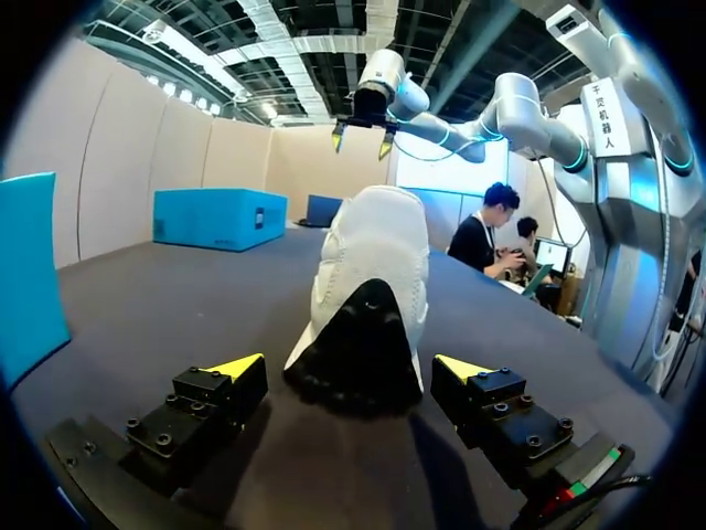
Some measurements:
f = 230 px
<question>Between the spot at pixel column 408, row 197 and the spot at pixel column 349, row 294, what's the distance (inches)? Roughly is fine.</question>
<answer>2</answer>
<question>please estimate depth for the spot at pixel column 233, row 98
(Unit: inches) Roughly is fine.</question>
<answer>160</answer>
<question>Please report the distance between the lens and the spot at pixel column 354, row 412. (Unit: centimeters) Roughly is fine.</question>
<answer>12</answer>
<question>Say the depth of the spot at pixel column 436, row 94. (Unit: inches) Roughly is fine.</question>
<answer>153</answer>
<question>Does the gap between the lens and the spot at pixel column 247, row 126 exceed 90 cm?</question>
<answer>Yes.</answer>
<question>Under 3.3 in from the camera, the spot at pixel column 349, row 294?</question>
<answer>No.</answer>
